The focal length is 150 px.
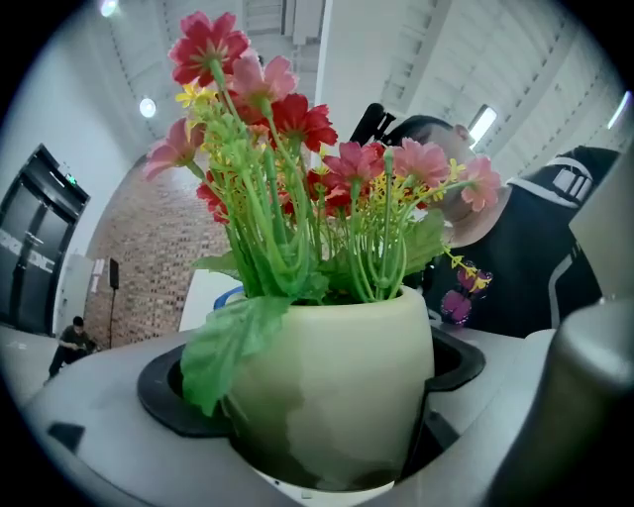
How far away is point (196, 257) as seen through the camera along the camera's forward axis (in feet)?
5.05

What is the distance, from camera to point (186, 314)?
1.18 metres

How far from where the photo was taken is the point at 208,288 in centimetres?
136.8

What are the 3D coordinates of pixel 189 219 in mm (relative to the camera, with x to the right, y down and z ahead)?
(-1899, -467, 1736)

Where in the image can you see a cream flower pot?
(338, 387)

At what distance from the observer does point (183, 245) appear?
157.6cm

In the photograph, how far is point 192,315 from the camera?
1188 mm

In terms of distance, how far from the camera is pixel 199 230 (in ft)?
5.55

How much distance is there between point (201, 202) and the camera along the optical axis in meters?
1.87

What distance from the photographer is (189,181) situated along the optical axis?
2019 millimetres

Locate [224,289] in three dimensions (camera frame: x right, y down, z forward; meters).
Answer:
(-1.015, 0.400, 1.391)
